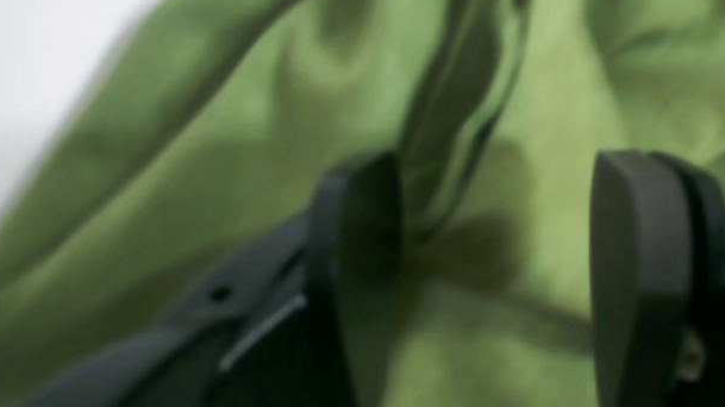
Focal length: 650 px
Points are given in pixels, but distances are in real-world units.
Length of the straight line joining the spot at pixel <131, 98> and the spot at pixel <676, 286>? Round it. Answer: 11 cm
How far is the spot at pixel <77, 76> from where the picture was taken? Round it. Answer: 15 cm
how far away is the spot at pixel <168, 335> from the camera in this shot
Round it. Answer: 8 cm
what is distance of the spot at pixel <131, 98> to the camera
Round it. Answer: 15 cm
depth check: the spot at pixel <135, 10> vs the spot at pixel <676, 286>, which is farther Answer: the spot at pixel <135, 10>
Where along the depth axis is the spot at pixel <63, 137>, counting from the camera? Round it. Answer: 15 cm
In this picture, how far from the camera is the spot at pixel <13, 23>? Round it. Answer: 15 cm
